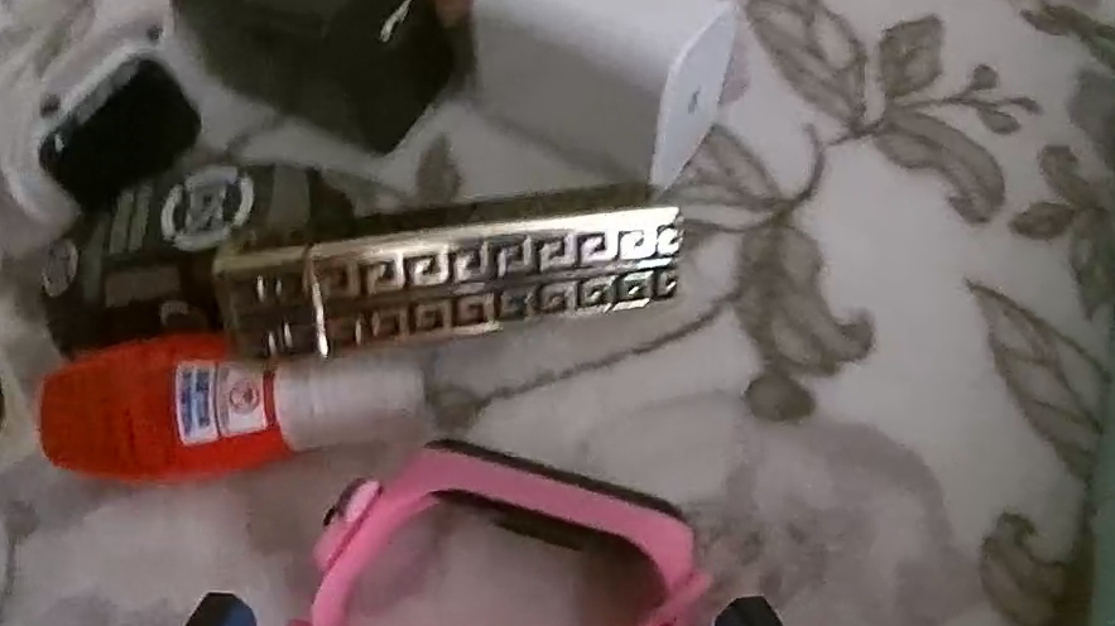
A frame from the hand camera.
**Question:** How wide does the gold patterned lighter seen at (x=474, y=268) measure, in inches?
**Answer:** Close to 0.9 in.

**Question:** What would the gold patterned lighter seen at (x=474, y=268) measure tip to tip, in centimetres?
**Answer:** I'd say 7.9 cm.

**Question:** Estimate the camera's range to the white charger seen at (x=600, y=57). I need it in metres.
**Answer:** Roughly 0.122 m from the viewpoint.

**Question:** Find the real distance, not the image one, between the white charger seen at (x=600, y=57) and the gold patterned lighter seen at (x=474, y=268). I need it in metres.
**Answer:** Somewhere around 0.043 m.

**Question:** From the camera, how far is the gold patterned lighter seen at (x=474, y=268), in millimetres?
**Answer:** Approximately 126 mm.

